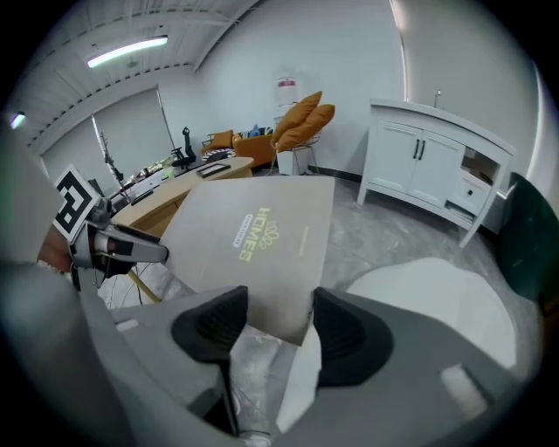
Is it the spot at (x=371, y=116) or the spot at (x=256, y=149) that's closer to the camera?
the spot at (x=371, y=116)

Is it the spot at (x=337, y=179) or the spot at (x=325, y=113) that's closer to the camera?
the spot at (x=325, y=113)

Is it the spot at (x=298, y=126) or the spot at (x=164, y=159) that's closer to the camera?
the spot at (x=298, y=126)

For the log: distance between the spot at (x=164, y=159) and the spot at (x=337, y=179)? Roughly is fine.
4.0 metres

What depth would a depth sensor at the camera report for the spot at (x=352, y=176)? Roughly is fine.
1.3 metres

